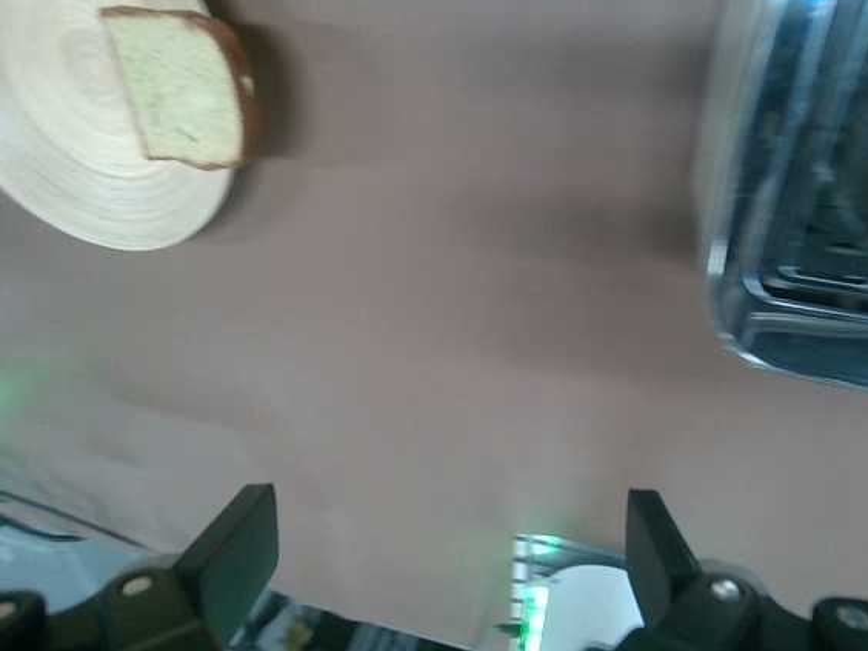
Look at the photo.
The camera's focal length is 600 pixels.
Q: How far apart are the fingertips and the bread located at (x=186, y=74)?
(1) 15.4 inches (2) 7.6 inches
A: (1) 15.4 inches
